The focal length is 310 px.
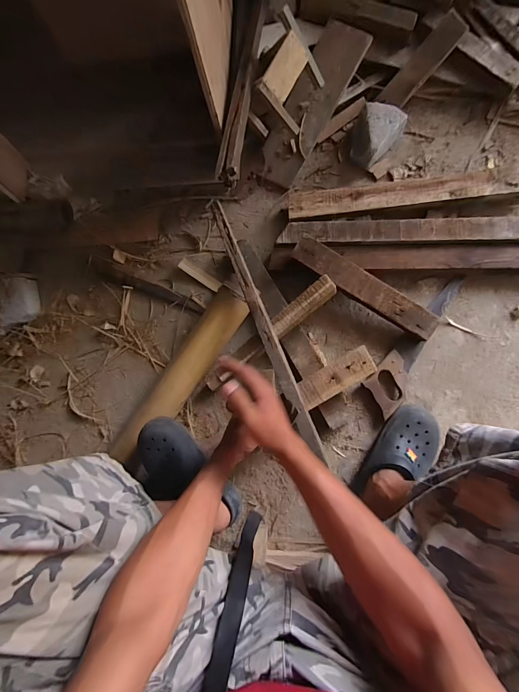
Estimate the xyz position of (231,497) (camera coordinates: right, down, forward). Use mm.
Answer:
(-57, 312, 644)

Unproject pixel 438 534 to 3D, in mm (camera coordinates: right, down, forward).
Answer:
(210, 221, 367)

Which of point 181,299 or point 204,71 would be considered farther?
point 181,299

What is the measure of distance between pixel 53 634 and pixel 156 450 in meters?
0.353

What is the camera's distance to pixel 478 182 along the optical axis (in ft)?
2.409

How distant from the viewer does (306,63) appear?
2.345 ft

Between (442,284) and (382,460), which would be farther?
(442,284)

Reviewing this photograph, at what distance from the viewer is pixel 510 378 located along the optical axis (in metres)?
0.713

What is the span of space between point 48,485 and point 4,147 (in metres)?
0.893

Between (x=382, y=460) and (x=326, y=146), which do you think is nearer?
(x=382, y=460)

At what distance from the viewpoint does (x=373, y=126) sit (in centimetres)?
76.6

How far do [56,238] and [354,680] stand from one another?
1.041 m

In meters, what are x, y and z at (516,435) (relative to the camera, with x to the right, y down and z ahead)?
(0.345, 0.120, 0.420)

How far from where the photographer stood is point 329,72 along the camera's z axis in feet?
2.580

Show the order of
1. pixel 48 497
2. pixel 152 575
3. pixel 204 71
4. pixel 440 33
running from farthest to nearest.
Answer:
pixel 440 33, pixel 204 71, pixel 48 497, pixel 152 575

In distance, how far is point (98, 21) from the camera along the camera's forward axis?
0.783 meters

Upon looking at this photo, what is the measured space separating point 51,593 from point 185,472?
327 millimetres

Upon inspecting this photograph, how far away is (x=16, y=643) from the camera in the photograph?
28.1cm

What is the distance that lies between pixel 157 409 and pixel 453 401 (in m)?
0.684

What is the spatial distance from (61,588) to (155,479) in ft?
1.069

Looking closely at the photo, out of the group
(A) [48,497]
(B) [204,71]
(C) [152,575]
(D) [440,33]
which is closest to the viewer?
(C) [152,575]

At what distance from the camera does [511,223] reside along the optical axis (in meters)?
0.715

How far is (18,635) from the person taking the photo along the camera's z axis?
28.4cm
